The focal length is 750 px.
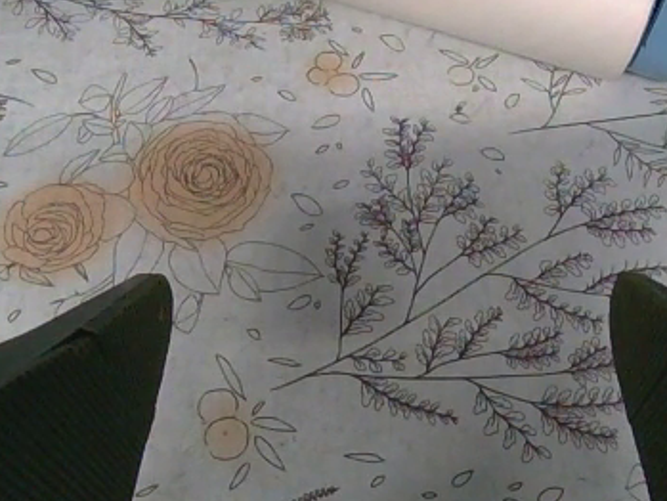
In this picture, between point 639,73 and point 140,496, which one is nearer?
point 140,496

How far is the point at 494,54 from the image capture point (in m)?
0.228

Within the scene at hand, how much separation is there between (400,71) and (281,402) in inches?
4.12

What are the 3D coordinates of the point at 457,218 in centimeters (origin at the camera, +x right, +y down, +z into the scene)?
(3.5, -0.9, 20.6)

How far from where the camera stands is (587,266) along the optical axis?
200 mm

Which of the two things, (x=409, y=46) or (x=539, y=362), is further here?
(x=409, y=46)

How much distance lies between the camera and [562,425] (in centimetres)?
18.4

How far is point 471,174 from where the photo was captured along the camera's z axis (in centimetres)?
21.1

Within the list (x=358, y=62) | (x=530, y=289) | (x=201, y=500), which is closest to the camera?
(x=201, y=500)

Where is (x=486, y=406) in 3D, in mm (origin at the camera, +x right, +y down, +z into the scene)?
(38, 39, 186)

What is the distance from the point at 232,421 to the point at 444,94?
0.367 ft

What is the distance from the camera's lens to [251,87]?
0.222m

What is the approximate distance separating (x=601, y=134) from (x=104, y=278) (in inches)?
5.78

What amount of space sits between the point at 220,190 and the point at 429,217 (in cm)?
5.8

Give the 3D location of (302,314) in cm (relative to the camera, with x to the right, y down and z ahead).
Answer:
(-0.7, 1.6, 19.5)

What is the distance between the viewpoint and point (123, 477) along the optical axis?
5.05 inches

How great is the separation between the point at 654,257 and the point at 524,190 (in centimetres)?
4.0

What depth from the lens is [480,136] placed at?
0.708ft

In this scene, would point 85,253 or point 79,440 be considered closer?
point 79,440

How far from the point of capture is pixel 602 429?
7.25 inches

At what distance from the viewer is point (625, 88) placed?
8.77 inches

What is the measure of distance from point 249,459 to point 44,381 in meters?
0.089

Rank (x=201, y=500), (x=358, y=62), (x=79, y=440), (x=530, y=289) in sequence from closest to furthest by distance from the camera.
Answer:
(x=79, y=440) → (x=201, y=500) → (x=530, y=289) → (x=358, y=62)
